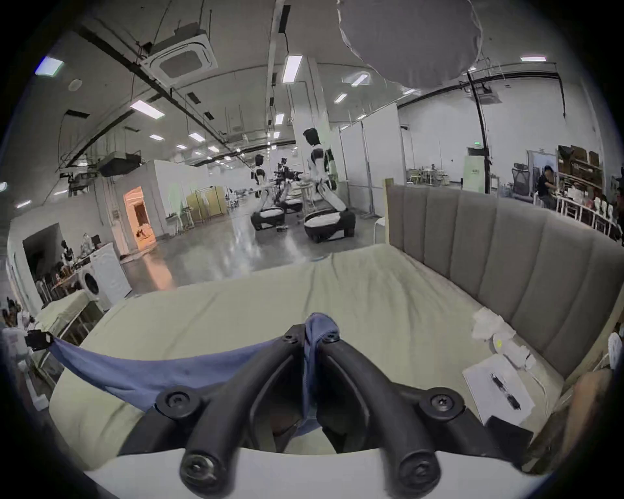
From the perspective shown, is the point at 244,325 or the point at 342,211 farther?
the point at 342,211

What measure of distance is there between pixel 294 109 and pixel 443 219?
608.8cm

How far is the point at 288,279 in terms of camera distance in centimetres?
86.3

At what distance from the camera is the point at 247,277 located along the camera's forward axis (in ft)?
3.08

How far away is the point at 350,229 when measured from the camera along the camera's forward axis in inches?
98.20

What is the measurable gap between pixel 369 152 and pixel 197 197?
6.75 meters

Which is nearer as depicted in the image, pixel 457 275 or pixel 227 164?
pixel 457 275

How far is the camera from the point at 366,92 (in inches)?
241.50

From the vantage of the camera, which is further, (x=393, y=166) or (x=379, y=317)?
(x=393, y=166)

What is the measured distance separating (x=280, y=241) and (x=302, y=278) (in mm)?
2186

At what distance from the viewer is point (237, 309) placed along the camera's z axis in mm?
686

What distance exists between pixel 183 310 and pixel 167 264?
325.6 centimetres

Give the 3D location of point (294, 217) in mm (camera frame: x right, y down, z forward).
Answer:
(-409, -784, 4373)

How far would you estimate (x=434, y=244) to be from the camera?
0.65 m

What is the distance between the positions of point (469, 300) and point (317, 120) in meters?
6.16

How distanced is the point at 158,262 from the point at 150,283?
119.5 centimetres

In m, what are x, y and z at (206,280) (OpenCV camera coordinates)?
(-1.372, 0.400, 2.132)

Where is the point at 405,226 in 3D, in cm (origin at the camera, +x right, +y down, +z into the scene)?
(46.5, -11.7, 83.9)

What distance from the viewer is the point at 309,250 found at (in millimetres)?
2400

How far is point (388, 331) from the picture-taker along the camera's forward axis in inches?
18.61

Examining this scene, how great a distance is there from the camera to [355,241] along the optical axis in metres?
2.36

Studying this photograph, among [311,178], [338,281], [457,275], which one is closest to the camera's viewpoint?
[457,275]

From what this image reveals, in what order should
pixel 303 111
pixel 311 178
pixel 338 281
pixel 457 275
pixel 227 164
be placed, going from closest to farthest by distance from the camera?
1. pixel 457 275
2. pixel 338 281
3. pixel 311 178
4. pixel 303 111
5. pixel 227 164
